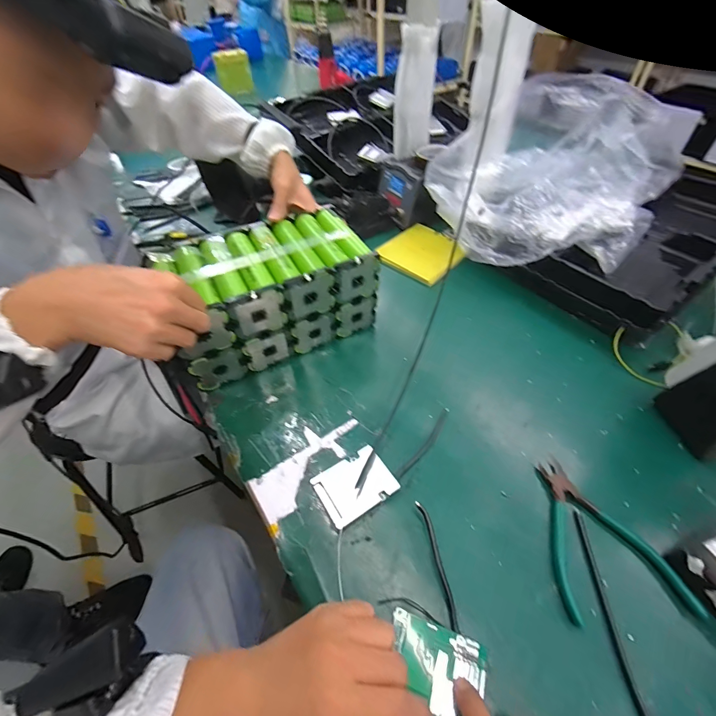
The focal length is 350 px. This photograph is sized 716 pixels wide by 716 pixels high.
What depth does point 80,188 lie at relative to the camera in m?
0.52

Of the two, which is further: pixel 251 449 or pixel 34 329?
pixel 251 449

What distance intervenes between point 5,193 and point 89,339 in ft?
1.06

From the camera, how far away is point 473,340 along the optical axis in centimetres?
53.6

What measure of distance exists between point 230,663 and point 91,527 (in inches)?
43.05

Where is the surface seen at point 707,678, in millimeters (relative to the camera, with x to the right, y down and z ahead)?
(285, 261, 285)

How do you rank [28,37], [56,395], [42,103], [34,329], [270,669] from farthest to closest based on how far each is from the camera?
[56,395]
[42,103]
[28,37]
[34,329]
[270,669]

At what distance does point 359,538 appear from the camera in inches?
14.05

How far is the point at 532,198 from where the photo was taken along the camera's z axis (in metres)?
0.55

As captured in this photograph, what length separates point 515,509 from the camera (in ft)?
1.22

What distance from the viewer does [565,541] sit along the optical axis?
1.135ft

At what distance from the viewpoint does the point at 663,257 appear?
2.001 ft

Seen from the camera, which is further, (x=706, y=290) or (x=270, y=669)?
(x=706, y=290)

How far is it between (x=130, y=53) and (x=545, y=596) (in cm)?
63.0

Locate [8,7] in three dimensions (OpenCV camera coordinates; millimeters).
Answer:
(-309, -309, 309)

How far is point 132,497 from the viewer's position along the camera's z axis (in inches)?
42.56

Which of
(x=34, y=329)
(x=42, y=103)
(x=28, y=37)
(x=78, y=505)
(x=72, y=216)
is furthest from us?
(x=78, y=505)

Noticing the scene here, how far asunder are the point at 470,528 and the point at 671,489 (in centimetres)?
23.0

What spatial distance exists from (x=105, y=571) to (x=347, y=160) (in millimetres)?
1232

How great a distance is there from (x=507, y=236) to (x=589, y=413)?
0.29 meters

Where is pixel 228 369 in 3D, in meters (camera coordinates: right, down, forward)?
(-0.173, 0.015, 0.469)

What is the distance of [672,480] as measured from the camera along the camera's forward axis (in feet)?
1.27

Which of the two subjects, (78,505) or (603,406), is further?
(78,505)
